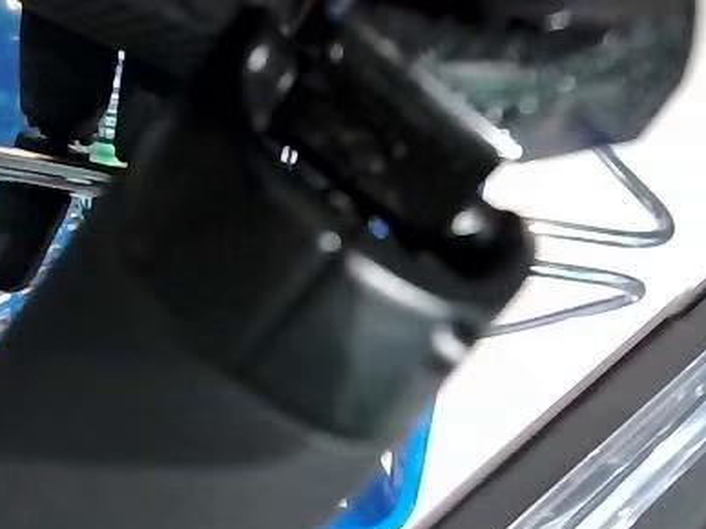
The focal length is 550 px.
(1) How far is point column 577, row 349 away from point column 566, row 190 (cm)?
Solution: 30.4 centimeters
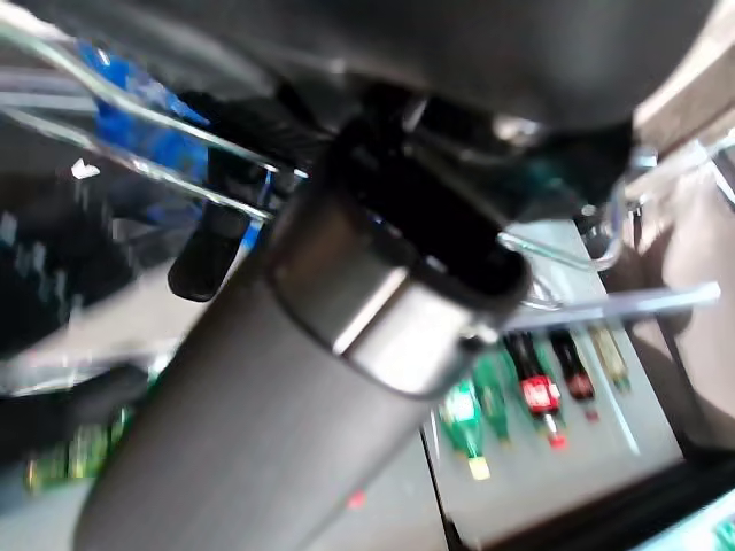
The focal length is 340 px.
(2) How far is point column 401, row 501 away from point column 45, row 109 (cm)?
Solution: 94.1 centimeters
